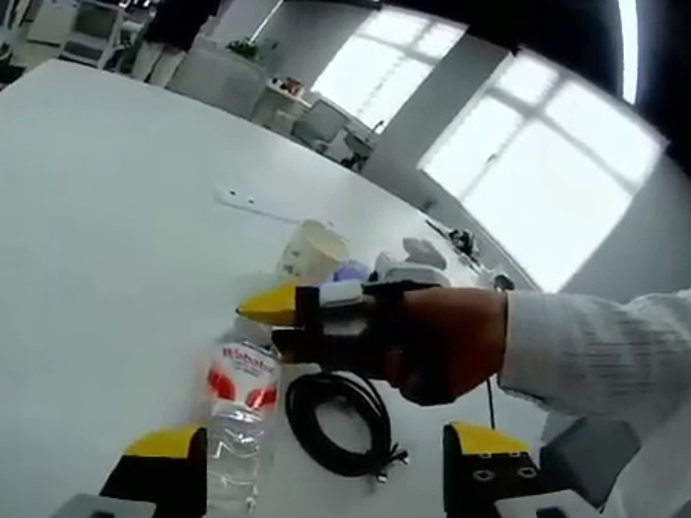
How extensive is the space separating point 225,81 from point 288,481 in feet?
5.394

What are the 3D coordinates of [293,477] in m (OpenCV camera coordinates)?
(-0.037, 0.160, 0.197)

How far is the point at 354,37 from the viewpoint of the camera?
12.980ft

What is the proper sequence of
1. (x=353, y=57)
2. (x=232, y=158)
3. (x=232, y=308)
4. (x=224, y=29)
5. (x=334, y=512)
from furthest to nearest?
(x=224, y=29) > (x=353, y=57) > (x=232, y=158) > (x=232, y=308) > (x=334, y=512)

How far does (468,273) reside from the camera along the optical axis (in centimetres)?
133.6

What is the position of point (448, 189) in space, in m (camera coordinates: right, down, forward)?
(0.935, -0.644, 2.802)

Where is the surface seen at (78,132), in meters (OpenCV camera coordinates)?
(-0.392, -0.204, 0.334)

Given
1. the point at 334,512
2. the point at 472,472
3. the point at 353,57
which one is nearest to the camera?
the point at 472,472

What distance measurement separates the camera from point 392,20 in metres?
3.550

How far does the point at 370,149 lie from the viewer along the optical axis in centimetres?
306.9

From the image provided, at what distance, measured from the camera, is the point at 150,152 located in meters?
0.426

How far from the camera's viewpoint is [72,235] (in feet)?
0.727

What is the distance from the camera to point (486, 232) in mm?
2485

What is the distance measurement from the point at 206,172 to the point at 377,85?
147.04 inches

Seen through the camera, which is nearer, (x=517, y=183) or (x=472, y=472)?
(x=472, y=472)

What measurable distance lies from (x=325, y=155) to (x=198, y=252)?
3.050 metres

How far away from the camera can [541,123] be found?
7.453 feet

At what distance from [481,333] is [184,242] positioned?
30.7 cm

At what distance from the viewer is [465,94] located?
2.750m

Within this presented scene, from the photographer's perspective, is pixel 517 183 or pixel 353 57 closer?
pixel 517 183

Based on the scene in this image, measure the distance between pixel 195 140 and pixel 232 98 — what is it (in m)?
1.037

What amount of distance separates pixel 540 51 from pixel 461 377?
11.592 feet
